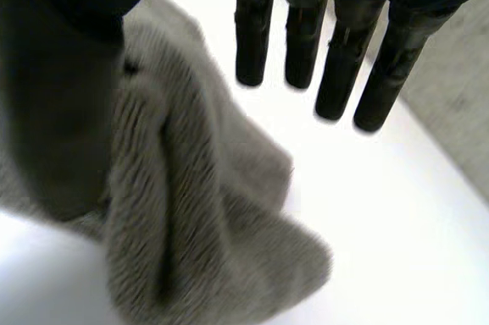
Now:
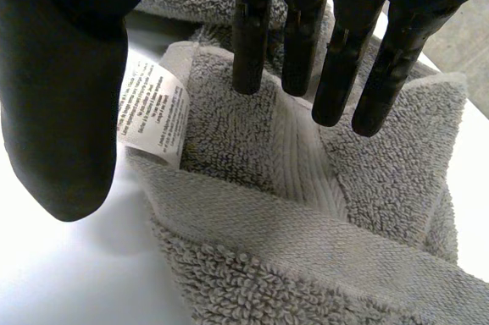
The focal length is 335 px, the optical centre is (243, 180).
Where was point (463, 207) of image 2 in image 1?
[352, 180]
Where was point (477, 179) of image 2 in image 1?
[368, 151]
